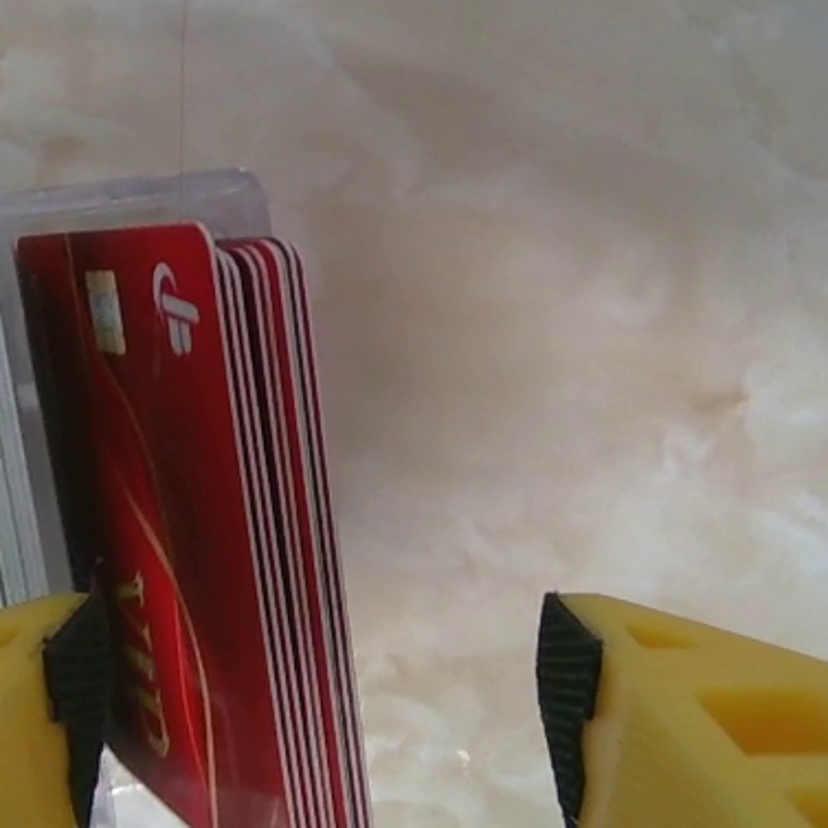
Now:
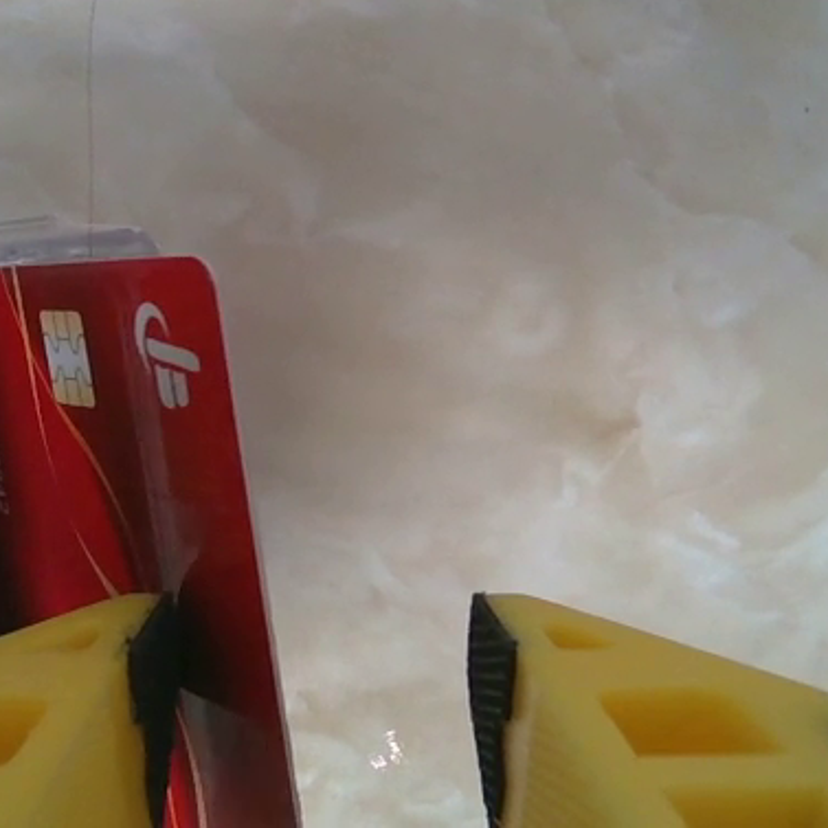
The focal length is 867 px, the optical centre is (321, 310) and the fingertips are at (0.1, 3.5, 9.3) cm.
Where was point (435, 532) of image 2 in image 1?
[530, 500]
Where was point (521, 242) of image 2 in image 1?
[625, 207]
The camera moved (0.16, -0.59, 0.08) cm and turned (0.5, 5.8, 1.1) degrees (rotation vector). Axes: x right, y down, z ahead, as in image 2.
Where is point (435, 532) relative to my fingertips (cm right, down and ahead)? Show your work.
Same point in image 1: (530, 500)
Lens distortion: small
Without the rotation = (530, 500) rotated by (-0.5, -5.8, -1.1) degrees = (443, 501)
Shift in y = 501 - 532 = -31 px
Pixels from centre = 501 - 310 = 191 px
Depth = (focal length * move down - pixels from centre * move ahead) / shift = (867 * (-0.59) - 191 * 0.08) / (-31) = (-511.53 - 15.28) / (-31) = -526.81 / (-31) = 17.0 cm
Right of the camera = (x - centre x) * depth / focal length = (435 - 321) * 17.0 / 867 = 2.2 cm
Down from the camera = (y - centre y) * depth / focal length = (532 - 310) * 17.0 / 867 = 4.4 cm
From the fingertips = (right, down, depth) - fingertips = (2.2, 4.4, 17.0) - (0.1, 3.5, 9.3) = (2.1, 0.9, 7.7) cm
Between the fingers? no
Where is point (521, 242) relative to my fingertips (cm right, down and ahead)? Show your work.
Same point in image 1: (625, 207)
Lens distortion: small
Without the rotation = (625, 207) rotated by (-0.5, -5.8, -1.1) degrees = (527, 213)
Shift in y = 213 - 242 = -29 px
Pixels from centre = 213 - 310 = -97 px
Depth = (focal length * move down - pixels from centre * move ahead) / shift = (867 * (-0.59) - (-97) * 0.08) / (-29) = (-511.53 - (-7.76)) / (-29) = -503.77 / (-29) = 17.4 cm
Right of the camera = (x - centre x) * depth / focal length = (521 - 321) * 17.4 / 867 = 4.0 cm
Down from the camera = (y - centre y) * depth / focal length = (242 - 310) * 17.4 / 867 = -1.4 cm
From the fingertips = (right, down, depth) - fingertips = (4.0, -1.4, 17.4) - (0.1, 3.5, 9.3) = (3.9, -4.9, 8.1) cm
Between the fingers? no
